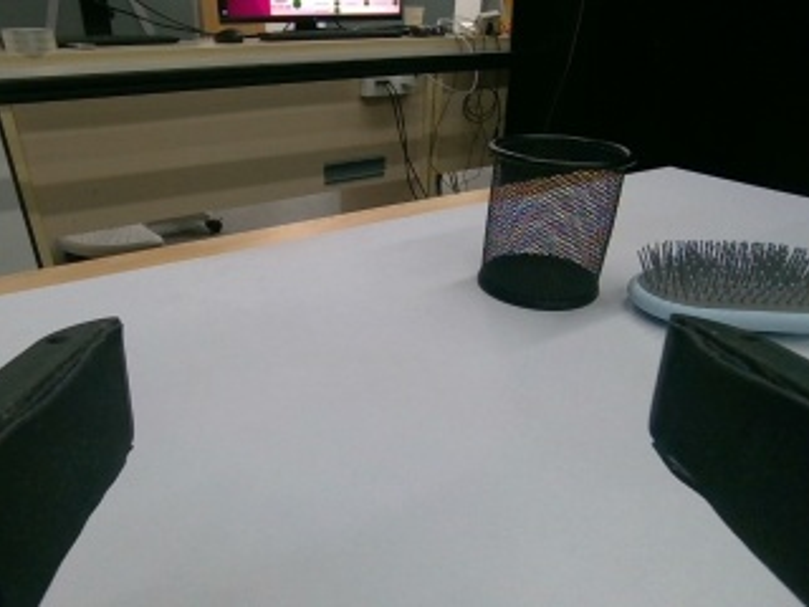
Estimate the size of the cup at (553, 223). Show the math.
Actual size ~ 12.3 cm
Edge pixels: (546, 309), (562, 136)
Size in the image = sqrt((562 - 546)**2 + (309 - 136)**2) = 174 px
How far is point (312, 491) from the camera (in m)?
0.23
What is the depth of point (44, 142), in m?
1.27
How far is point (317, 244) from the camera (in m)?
0.48
